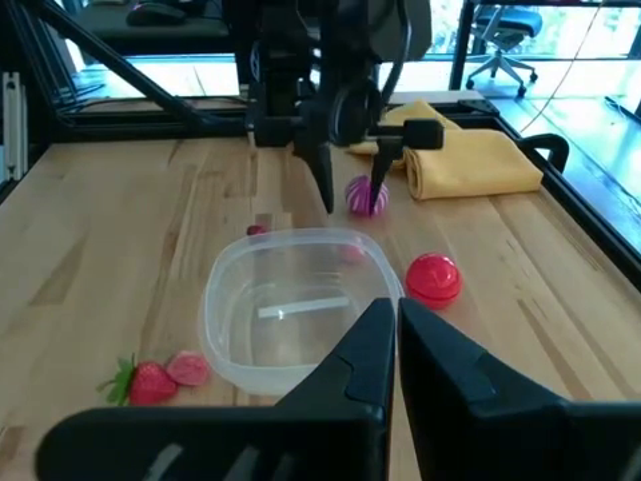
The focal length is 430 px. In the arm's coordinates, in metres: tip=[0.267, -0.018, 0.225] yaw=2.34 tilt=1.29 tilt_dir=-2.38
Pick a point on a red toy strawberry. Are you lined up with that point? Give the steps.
Red toy strawberry: at (143, 385)
Where the gripper would land if it went straight down: below the image
Gap right in the image ≈ -0.168 m
Gap up in the image ≈ 0.124 m
Image right, in the arm's axes = (cos(yaw), sin(yaw)) = (cos(2.34), sin(2.34)) = (-0.696, 0.718)
Image up, in the arm's axes = (-sin(yaw), cos(yaw)) = (-0.718, -0.696)
Move = gap right * image right + gap up * image up = -0.168 * (-0.696, 0.718) + 0.124 * (-0.718, -0.696) = (0.028, -0.207) m
Goal = tip + move = (0.267, -0.018) + (0.028, -0.207) = (0.295, -0.225) m
Distance to move = sqrt(0.028^2 + (-0.207)^2) = 0.209 m
Lined up (within 0.02 m)? 0.209 >= 0.02, so no
